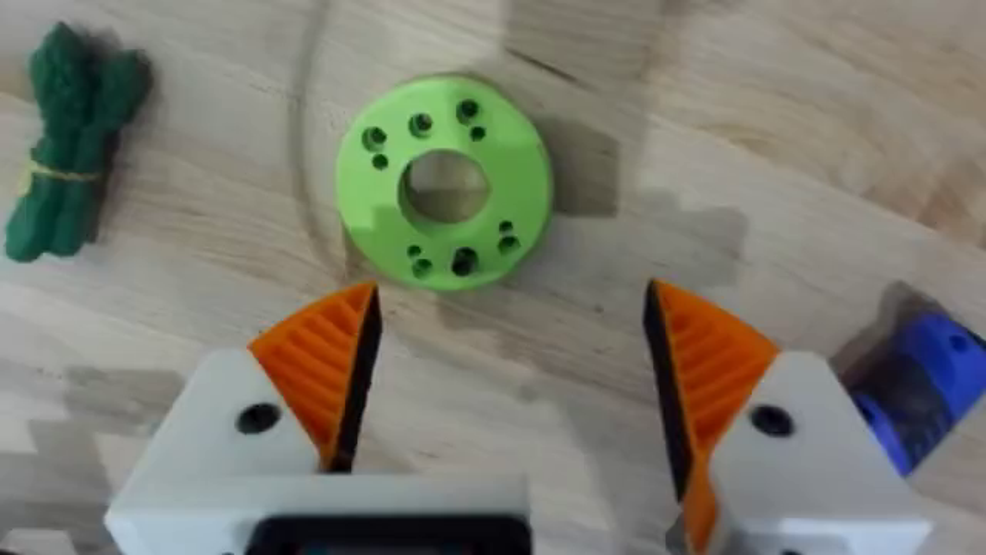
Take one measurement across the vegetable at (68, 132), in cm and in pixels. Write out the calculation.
True size ≈ 9.5 cm
Edges: (20, 260), (102, 42)
Size in pixels = √((102 - 20)² + (260 - 42)²) = 233 px
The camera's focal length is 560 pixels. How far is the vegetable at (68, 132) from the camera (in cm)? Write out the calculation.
Depth = focal length · true size / size in pixels = 560 · 9.5 / 233 = 22.8 cm
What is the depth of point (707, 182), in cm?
24.6
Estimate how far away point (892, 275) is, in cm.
26.5
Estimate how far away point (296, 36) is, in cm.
22.0
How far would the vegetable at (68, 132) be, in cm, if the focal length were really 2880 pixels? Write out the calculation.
Depth = focal length · true size / size in pixels = 2880 · 9.5 / 233 = 117.4 cm
